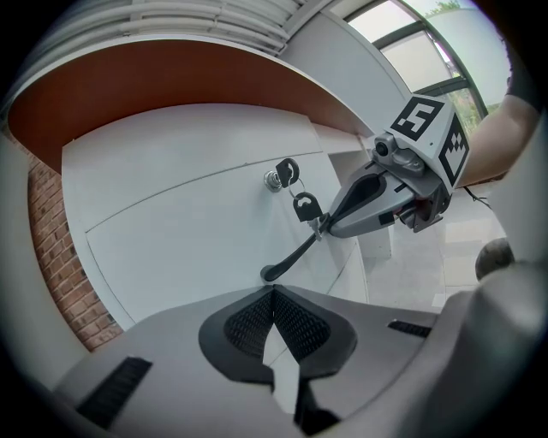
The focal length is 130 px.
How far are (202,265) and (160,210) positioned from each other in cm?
4.9

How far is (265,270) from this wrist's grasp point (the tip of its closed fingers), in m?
0.022

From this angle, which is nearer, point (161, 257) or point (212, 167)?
point (161, 257)

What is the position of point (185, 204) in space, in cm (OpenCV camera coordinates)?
(-6.5, -1.1, 8.4)

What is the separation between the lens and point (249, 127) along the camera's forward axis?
5.00 inches

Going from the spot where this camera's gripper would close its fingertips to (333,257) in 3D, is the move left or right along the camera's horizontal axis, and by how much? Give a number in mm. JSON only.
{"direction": "right", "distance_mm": 83}

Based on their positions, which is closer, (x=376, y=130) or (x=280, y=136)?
(x=280, y=136)

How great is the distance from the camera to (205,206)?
0.300ft

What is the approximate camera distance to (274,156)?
5.64 inches

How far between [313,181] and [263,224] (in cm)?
10.6

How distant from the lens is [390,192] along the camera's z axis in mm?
112

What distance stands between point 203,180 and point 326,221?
0.485ft

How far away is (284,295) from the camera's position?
0.284 feet

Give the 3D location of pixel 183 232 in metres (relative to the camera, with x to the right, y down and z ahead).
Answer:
(-0.064, 0.009, 0.081)

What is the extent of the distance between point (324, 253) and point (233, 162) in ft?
0.524

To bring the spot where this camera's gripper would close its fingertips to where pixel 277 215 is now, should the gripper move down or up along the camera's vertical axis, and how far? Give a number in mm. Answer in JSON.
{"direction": "up", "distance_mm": 58}

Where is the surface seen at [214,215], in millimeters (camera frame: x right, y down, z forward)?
(-46, -3, 94)

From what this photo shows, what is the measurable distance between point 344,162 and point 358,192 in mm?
598

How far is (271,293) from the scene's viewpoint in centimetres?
9.8

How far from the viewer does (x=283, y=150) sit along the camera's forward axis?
0.507ft

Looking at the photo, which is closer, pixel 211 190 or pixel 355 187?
pixel 211 190

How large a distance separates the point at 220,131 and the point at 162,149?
0.056m

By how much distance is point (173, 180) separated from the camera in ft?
0.264

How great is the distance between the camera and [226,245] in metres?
0.096

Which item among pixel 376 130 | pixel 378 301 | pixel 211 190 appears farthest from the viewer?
pixel 376 130

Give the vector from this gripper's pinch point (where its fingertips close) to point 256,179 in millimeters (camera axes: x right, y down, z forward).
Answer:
(-26, -95, 19)

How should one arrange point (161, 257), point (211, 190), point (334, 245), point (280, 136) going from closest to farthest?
1. point (161, 257)
2. point (211, 190)
3. point (280, 136)
4. point (334, 245)
